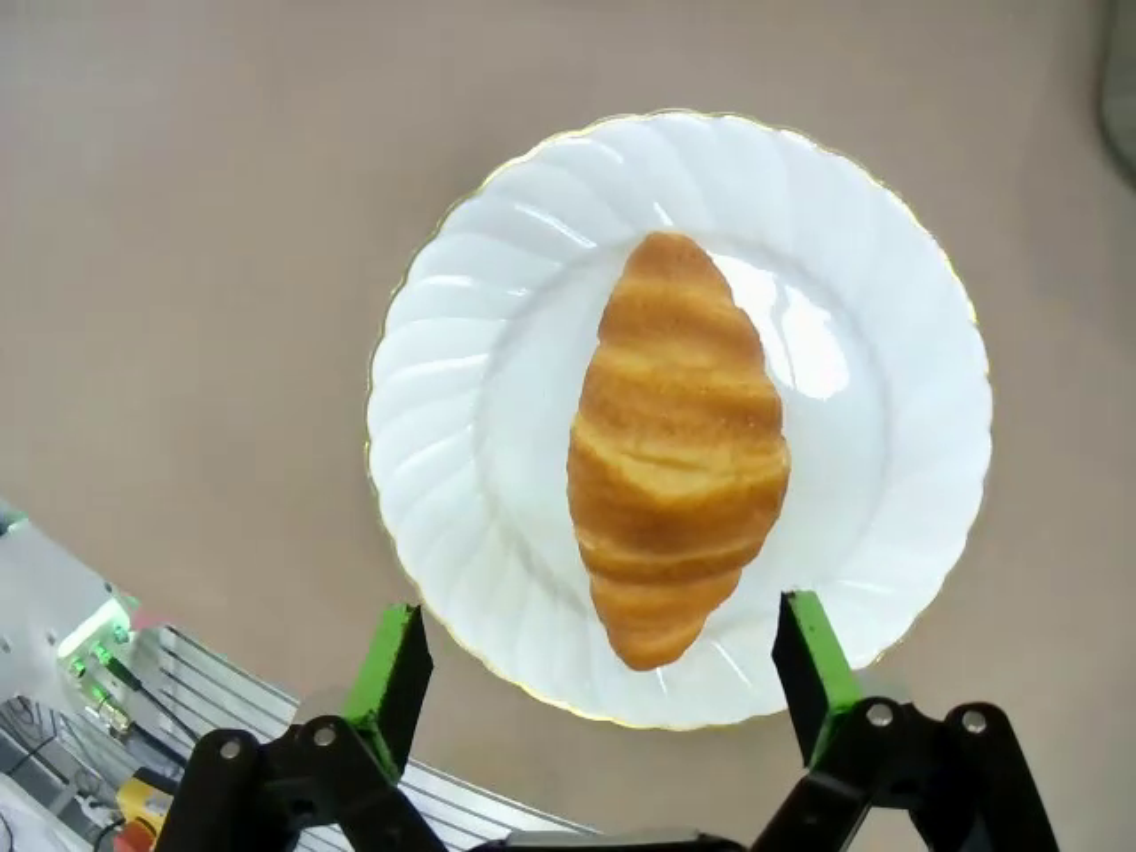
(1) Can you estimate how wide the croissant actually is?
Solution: 6.8 cm.
